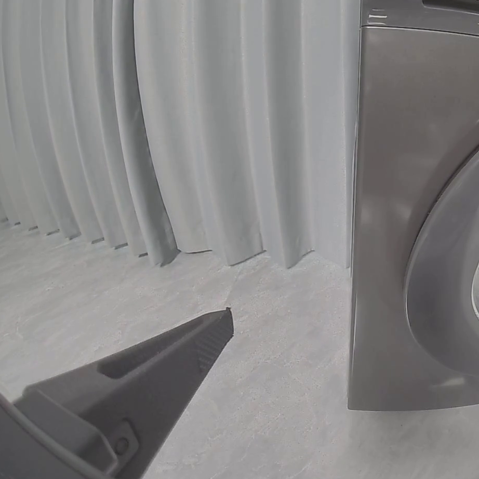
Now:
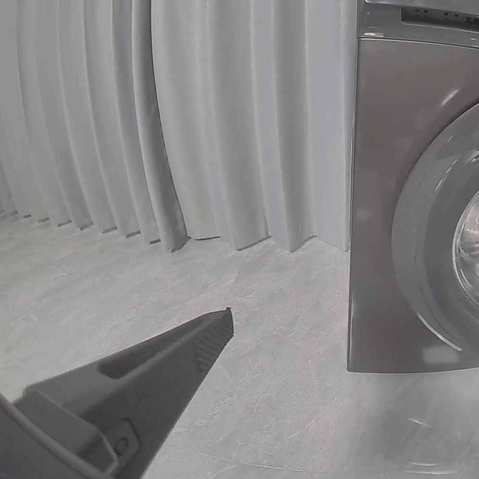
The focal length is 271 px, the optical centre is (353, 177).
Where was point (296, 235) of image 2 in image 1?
[292, 250]
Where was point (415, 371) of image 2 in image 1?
[422, 407]
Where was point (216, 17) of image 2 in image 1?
[202, 13]
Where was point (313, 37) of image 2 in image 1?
[309, 33]
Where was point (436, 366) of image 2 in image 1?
[445, 395]
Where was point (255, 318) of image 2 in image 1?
[248, 345]
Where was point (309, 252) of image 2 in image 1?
[307, 269]
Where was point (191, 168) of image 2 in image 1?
[179, 177]
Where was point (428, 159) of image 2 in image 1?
[455, 191]
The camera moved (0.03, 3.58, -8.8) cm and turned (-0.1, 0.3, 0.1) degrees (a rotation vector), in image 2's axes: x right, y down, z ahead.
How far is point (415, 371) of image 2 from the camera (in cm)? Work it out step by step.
In image 1: (422, 407)
Lens distortion: too large to triangulate
Estimated depth ≈ 56.5 cm
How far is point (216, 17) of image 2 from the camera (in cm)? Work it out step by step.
In image 1: (202, 13)
Lens distortion: too large to triangulate
Estimated depth ≈ 71.0 cm
